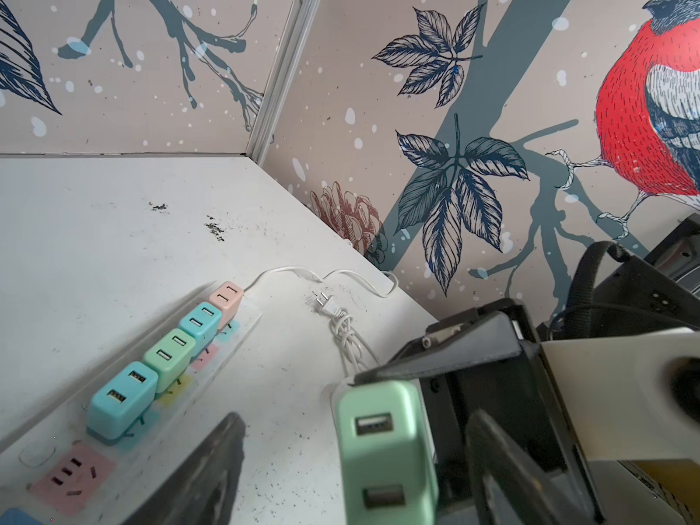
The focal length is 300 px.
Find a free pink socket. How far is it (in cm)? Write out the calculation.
Location: (68, 485)
Edge pixels: (57, 464), (93, 493)
Size in pixels = √((93 − 57)² + (493 − 464)²) = 46 px
True size ≈ 3.3 cm
Depth = focal length × true size ÷ size in pixels = 300 × 3.3 ÷ 46 = 21.5 cm
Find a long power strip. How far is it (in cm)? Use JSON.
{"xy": [4, 495], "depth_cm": 19.2}
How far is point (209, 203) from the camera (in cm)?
57.8
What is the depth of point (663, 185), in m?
0.493
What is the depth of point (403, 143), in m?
0.664
